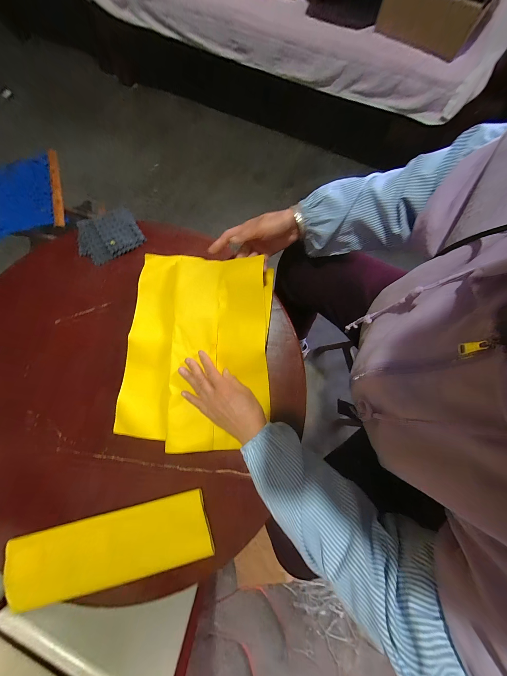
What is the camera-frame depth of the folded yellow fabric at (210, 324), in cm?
41.1
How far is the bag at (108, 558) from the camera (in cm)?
39.0
